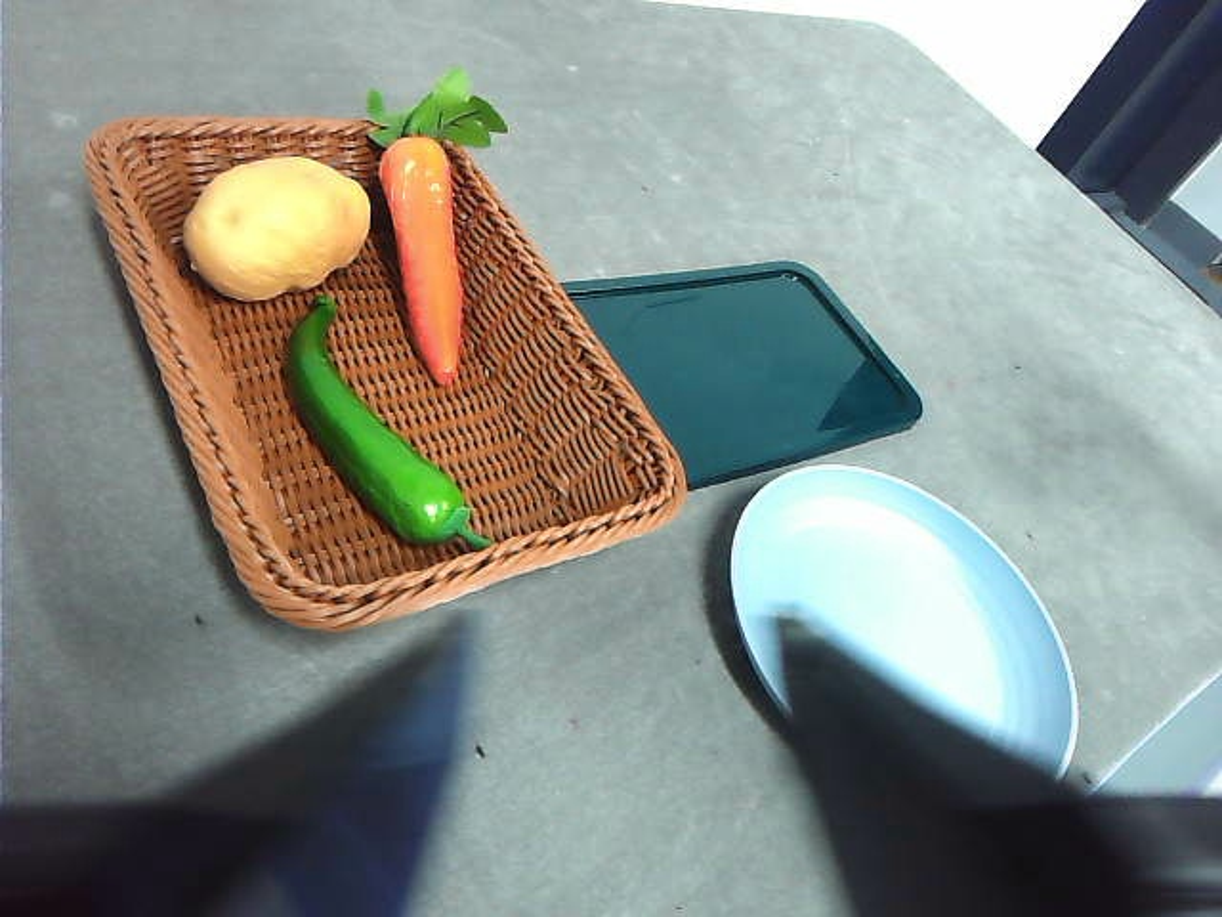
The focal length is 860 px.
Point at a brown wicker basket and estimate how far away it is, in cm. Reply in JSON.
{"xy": [615, 409], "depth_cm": 42.0}
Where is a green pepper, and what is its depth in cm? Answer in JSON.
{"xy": [367, 436], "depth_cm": 38.2}
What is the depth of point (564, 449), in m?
0.436
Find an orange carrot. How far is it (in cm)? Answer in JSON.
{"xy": [424, 230], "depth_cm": 46.6}
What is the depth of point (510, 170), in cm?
62.3
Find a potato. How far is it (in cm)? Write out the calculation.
Pixel: (277, 228)
Opposite edges: (186, 249), (369, 203)
Apparent size = sqrt((369 - 186)^2 + (249 - 203)^2) = 189 px
True size: about 9.2 cm
Distance = focal length * true size / apparent size = 860 * 9.2 / 189 = 41.9 cm
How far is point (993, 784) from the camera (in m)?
0.080
